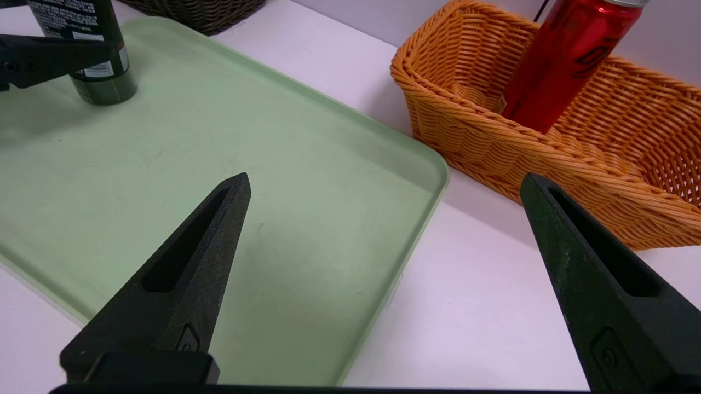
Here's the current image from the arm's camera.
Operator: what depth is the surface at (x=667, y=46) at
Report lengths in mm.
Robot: ~331 millimetres
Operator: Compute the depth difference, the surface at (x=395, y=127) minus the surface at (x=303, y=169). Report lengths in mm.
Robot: ~55 millimetres
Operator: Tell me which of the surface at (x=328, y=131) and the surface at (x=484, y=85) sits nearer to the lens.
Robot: the surface at (x=328, y=131)
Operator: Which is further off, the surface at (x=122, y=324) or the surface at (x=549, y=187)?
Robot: the surface at (x=549, y=187)
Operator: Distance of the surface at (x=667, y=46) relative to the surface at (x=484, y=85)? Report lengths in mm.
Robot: ~163 millimetres
